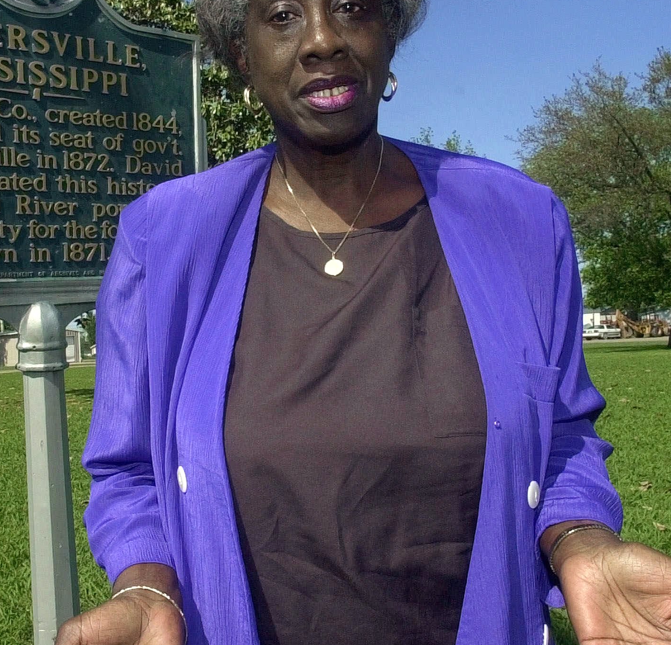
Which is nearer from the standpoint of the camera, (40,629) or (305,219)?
(305,219)

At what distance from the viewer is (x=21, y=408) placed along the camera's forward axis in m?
14.5

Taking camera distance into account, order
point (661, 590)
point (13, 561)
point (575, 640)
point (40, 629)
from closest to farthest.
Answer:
point (661, 590), point (40, 629), point (575, 640), point (13, 561)

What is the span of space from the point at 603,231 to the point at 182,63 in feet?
110

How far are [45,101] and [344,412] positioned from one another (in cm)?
237

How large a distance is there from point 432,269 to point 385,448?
1.18ft

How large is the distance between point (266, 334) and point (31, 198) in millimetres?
2130

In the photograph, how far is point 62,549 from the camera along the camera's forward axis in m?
3.07

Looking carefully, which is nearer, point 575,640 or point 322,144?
point 322,144

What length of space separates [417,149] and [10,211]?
6.59 feet

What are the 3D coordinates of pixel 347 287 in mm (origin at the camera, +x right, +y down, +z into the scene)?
(20, -60, 1695)

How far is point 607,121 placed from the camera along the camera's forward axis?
1354 inches

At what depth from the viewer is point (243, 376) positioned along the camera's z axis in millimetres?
1628

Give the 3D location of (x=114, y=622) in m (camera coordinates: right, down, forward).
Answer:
(-0.33, 0.45, 1.44)

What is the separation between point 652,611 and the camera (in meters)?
1.43

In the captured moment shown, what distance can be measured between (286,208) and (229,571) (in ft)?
2.28

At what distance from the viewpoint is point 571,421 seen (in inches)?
67.7

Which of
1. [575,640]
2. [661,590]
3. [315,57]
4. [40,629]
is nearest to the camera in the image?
[661,590]

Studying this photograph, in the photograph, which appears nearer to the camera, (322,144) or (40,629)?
(322,144)

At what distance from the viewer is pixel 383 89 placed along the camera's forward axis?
187 centimetres

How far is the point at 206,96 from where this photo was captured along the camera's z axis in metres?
10.7

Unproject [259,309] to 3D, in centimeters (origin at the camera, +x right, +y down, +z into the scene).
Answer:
(-13, -2, 169)

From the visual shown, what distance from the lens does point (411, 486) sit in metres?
1.55
